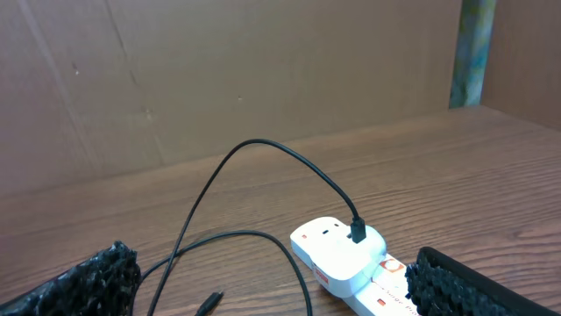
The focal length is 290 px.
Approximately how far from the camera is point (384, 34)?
22.60 inches

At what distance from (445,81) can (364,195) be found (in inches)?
15.61

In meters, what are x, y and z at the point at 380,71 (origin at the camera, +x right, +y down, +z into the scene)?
(0.219, -0.181, 0.605)

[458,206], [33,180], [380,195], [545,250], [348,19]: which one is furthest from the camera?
[33,180]

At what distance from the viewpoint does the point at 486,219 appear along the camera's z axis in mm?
338

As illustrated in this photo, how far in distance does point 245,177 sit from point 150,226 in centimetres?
17.6

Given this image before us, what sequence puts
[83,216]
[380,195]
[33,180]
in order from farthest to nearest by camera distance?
[33,180]
[83,216]
[380,195]

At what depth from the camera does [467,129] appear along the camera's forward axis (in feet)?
1.807

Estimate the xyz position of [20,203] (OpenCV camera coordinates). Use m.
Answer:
(-0.529, 0.096, 0.578)

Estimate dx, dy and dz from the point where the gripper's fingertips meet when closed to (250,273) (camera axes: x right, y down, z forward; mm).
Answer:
(-31, 98, 227)

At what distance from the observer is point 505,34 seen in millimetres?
564

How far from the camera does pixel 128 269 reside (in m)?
0.089

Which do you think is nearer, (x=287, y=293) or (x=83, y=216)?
(x=287, y=293)

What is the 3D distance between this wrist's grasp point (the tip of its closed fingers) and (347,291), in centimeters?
18.0

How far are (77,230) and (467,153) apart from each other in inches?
25.79

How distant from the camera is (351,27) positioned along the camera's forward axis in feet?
1.843

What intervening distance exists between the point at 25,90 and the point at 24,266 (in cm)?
34.0

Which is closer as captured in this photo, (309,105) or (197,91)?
(197,91)

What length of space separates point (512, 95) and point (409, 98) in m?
0.192

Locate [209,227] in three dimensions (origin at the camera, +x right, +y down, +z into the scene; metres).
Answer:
(-0.099, 0.102, 0.407)

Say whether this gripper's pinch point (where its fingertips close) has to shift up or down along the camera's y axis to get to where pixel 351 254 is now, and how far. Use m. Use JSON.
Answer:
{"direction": "down", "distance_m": 0.052}

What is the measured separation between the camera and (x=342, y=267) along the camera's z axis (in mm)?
244

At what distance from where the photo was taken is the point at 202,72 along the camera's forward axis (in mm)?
565

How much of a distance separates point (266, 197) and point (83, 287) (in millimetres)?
389

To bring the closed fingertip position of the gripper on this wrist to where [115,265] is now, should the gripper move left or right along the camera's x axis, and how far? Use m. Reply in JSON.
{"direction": "left", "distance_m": 0.047}

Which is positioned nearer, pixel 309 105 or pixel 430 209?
pixel 430 209

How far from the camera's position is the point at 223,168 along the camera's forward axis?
0.566 m
